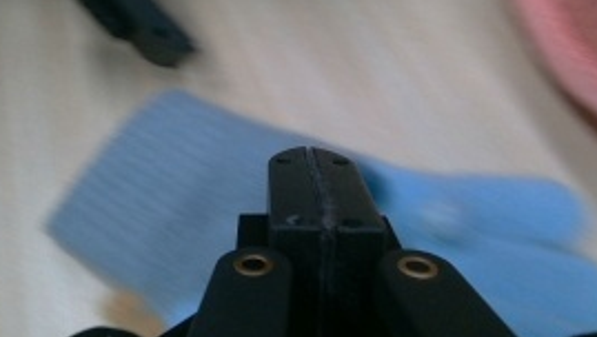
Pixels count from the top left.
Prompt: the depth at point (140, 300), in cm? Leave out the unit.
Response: 12.4

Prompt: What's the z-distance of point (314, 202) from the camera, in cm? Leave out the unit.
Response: 8.3

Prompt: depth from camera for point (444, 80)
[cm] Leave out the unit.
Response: 15.0

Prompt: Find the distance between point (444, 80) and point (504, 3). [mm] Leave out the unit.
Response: 39

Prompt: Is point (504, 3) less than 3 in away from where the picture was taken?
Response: No.

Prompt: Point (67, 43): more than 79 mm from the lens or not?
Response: Yes.

